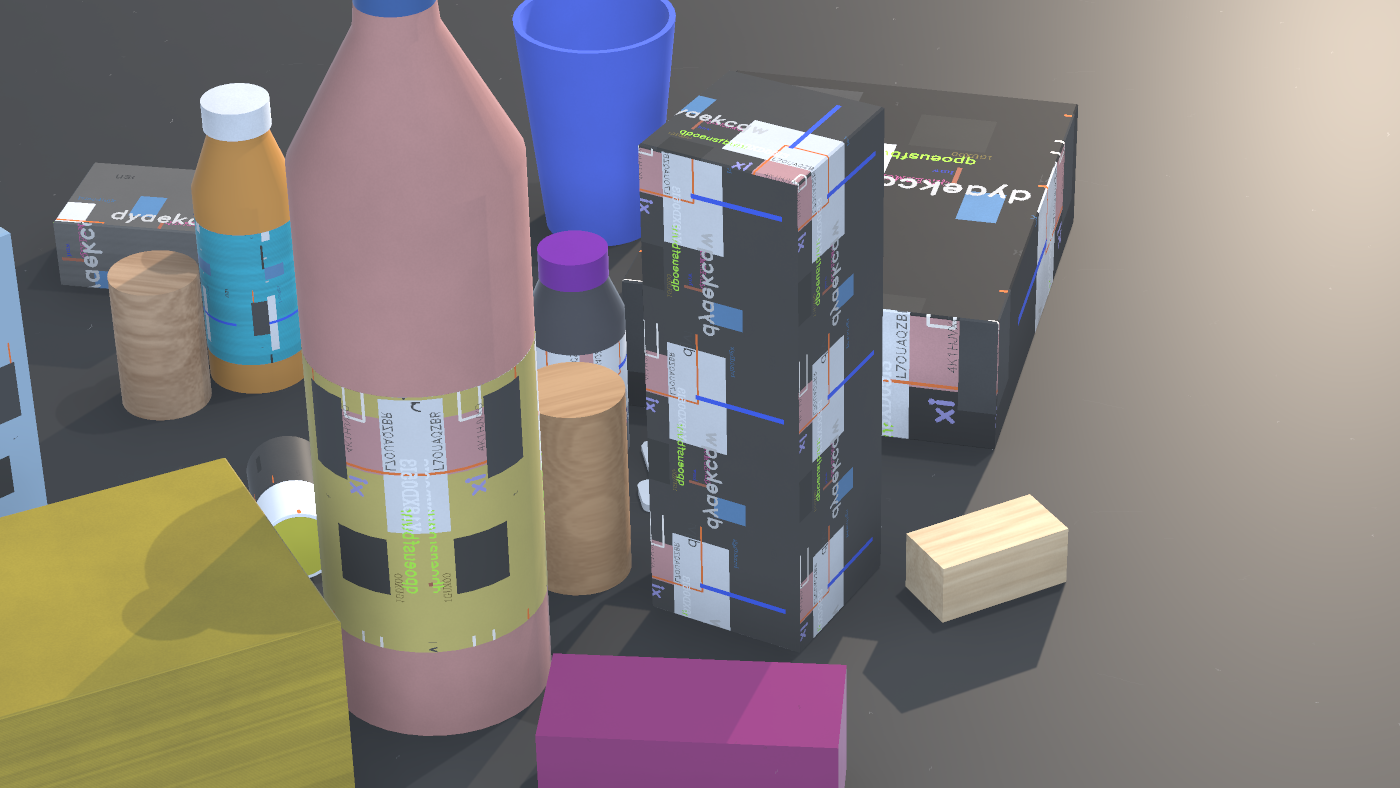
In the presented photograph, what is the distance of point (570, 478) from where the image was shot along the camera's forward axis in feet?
4.815

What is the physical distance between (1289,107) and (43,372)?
2.111ft

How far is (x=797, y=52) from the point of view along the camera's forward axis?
1916 mm

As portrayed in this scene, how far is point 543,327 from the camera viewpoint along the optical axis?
1544 millimetres

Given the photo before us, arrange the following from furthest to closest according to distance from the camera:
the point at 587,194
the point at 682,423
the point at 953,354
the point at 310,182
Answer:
the point at 587,194 > the point at 953,354 > the point at 682,423 > the point at 310,182

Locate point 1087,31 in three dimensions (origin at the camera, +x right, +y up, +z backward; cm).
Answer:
(20.5, 19.2, -193.0)

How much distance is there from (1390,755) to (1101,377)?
29.1 cm

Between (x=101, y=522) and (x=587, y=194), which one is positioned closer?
(x=101, y=522)

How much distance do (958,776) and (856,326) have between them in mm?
180

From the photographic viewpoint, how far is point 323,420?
136.2 centimetres

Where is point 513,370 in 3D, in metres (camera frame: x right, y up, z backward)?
(-0.069, 0.009, -1.354)

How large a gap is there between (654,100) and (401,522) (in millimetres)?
400

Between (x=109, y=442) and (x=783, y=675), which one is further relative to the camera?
(x=109, y=442)

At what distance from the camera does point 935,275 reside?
1.586m

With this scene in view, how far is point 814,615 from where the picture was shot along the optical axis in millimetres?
1463

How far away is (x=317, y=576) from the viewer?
1.513 meters

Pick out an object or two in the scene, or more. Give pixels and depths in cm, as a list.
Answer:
- bottle (245, 245): 159.6 cm
- cup (594, 105): 169.5 cm

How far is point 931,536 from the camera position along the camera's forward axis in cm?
148.3
